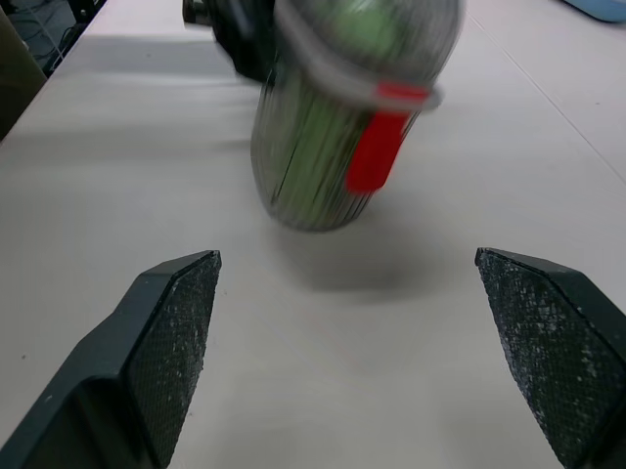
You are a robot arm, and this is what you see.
Which is the far one, pixel [161, 294] or the red clip @ [374, 146]?
The red clip @ [374, 146]
How far are pixel [345, 116] and the red clip @ [374, 146] from each other in mm?
Around 19 mm
Quick one: depth of pixel [31, 106] in mm?
Around 307 mm
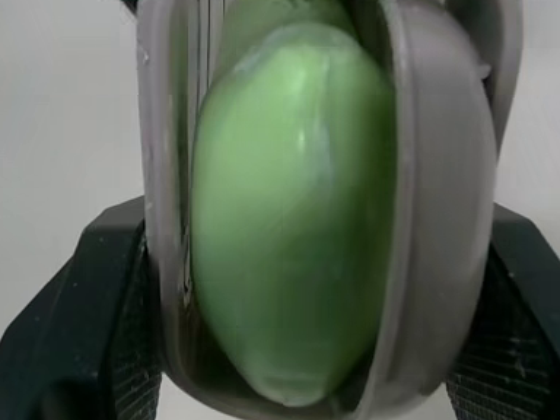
How far are pixel [231, 350] and pixel [273, 403] from each other in mm?
Around 11 mm
Quick one: depth of the green soap bar @ [288, 194] in mm?
Around 59 mm
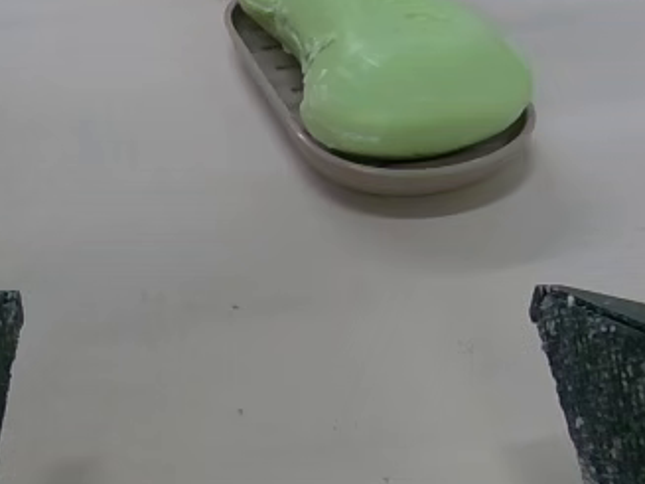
How far are the soap case @ [363, 166] and pixel [113, 176] from each other in mm?
Around 62 mm
Quick one: depth of the soap case @ [363, 166] in mm?
Around 174 mm
